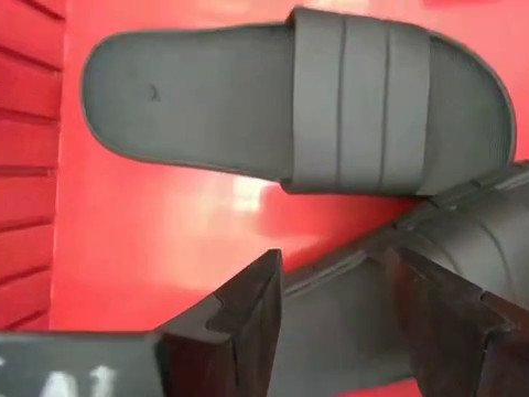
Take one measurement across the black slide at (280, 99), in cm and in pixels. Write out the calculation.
True span ≈ 23.5 cm
Endpoints: (82, 96), (510, 103)
Apparent span = sqrt((510 - 82)^2 + (103 - 96)^2) = 428 px
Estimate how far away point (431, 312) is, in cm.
7.7
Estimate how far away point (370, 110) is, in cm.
16.3
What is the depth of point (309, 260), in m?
0.231
